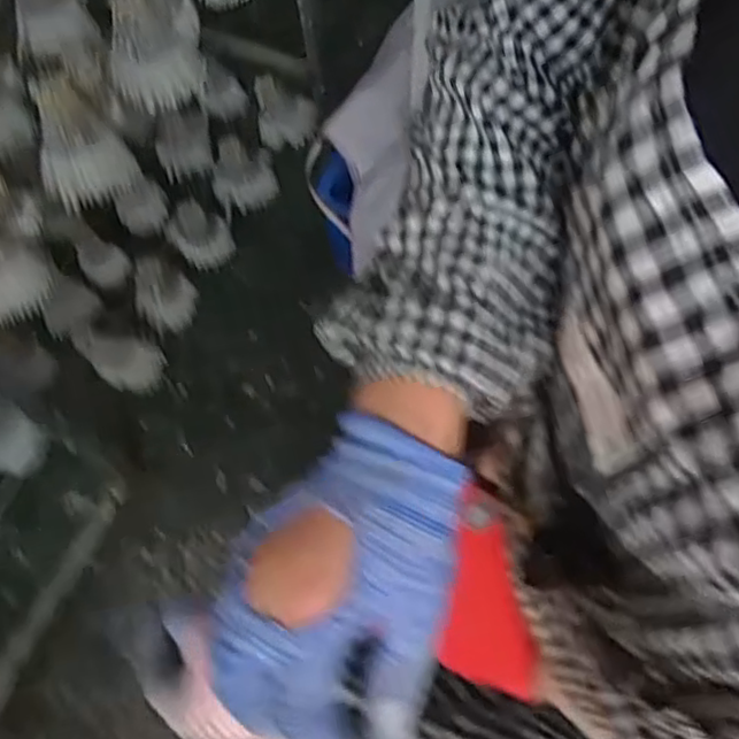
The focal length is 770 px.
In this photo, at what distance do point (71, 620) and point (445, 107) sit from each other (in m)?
1.162

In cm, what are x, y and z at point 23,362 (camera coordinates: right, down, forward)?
(-56.0, -1.4, 122.4)

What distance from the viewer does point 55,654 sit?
4.101 ft

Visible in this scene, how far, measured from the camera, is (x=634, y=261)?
10.15 inches

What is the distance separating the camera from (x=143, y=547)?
133.4cm

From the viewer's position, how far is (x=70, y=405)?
4.214ft

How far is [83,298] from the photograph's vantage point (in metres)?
1.205

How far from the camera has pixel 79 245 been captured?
1.220 metres

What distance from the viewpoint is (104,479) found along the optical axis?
52.38 inches

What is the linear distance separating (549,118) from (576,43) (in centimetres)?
3.7

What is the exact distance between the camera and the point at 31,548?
4.385 feet

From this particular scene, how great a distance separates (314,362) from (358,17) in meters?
0.773

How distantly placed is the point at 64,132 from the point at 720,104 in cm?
76.7

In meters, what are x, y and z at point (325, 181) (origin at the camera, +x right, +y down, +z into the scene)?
(-0.061, -0.264, 1.044)

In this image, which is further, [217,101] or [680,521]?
[217,101]

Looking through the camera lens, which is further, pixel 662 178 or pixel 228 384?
pixel 228 384

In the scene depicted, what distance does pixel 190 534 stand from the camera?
1.366 metres

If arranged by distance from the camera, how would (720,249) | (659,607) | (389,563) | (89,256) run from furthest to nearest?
(89,256) > (659,607) > (389,563) > (720,249)

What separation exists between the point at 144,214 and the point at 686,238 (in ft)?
3.836

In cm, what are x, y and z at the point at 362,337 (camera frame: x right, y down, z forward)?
(-0.3, -1.6, 34.9)

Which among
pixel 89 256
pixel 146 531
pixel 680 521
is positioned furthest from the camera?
pixel 146 531

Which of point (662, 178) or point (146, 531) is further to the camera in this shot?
point (146, 531)

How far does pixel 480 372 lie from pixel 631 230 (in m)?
0.107
